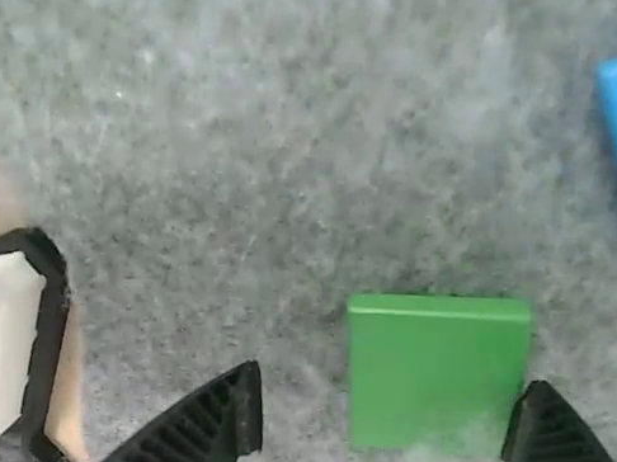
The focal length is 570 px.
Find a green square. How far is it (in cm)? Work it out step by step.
Location: (438, 362)
Edge pixels: (350, 373), (522, 378)
Size in pixels = √((522 - 350)² + (378 - 373)²) = 172 px
Real size ≈ 3.4 cm
Distance = focal length · real size / size in pixels = 570 · 3.4 / 172 = 11.3 cm
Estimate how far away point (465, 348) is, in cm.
11.4
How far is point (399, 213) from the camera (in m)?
0.12
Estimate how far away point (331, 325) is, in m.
0.13
